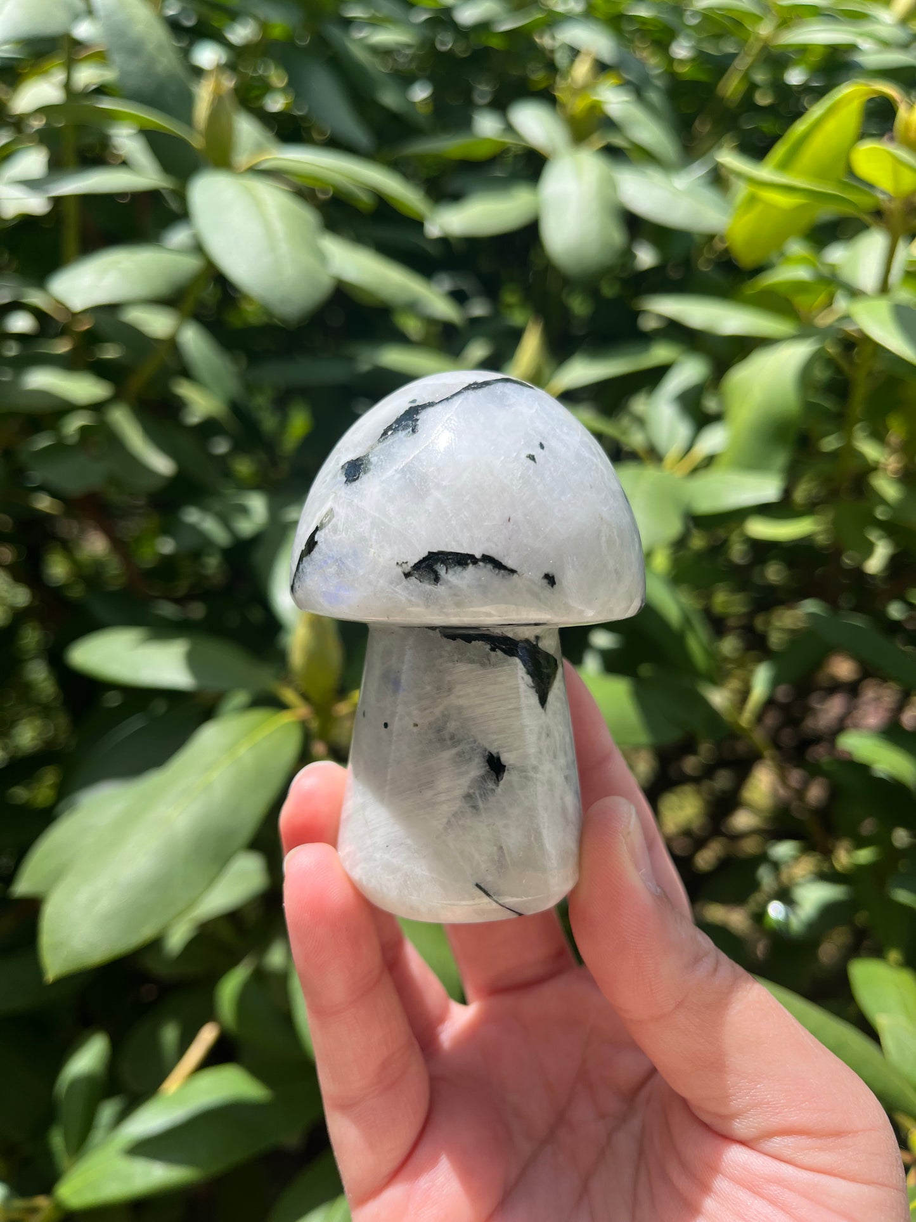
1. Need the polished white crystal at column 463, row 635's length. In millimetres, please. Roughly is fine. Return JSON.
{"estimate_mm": 92}
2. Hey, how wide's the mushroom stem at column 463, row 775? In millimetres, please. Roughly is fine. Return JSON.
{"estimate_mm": 39}
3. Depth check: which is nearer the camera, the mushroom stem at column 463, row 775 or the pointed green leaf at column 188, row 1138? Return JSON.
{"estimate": "mushroom stem"}
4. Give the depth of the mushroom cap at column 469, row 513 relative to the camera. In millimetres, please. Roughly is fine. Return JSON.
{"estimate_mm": 198}
